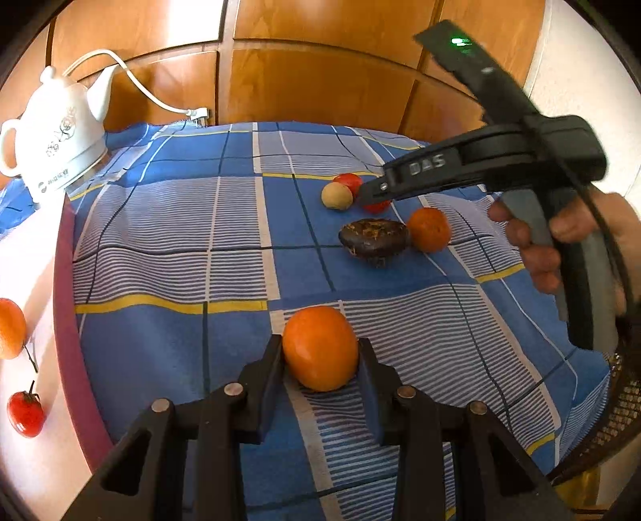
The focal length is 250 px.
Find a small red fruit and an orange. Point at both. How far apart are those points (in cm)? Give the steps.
Small red fruit: at (352, 181), depth ≈ 22.0 cm
Orange: at (319, 339), depth ≈ 10.1 cm
Gap across the image ≈ 12.2 cm
Depth gap = 22.0 - 10.1 = 11.9 cm
Distance = √(gap across the image² + depth gap²) = √(12.2² + 11.9²) = 17.0 cm
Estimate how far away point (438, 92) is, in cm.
38.2
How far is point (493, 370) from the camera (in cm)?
12.8
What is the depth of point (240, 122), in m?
0.369
